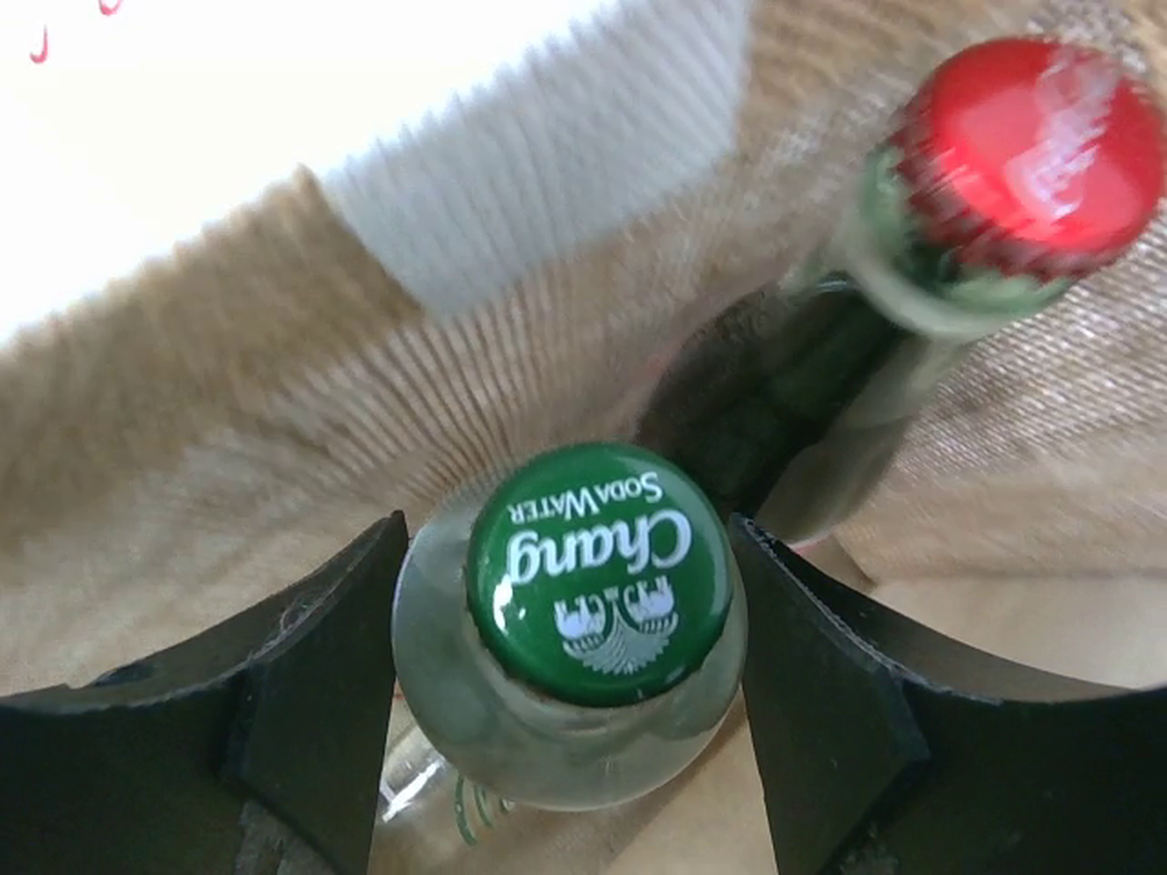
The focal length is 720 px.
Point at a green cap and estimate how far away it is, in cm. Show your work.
Position in the image: (597, 566)
Opposite edges: (599, 443), (599, 706)
Size in pixels = 706 - 443 = 263 px
Actual size: about 3.7 cm
Distance from the camera = focal length * actual size / size in pixels = 720 * 3.7 / 263 = 10.1 cm
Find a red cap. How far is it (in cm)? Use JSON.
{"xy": [1031, 144], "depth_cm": 6.7}
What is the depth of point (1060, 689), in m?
0.062
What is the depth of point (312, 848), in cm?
8.9
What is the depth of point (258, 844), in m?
0.075
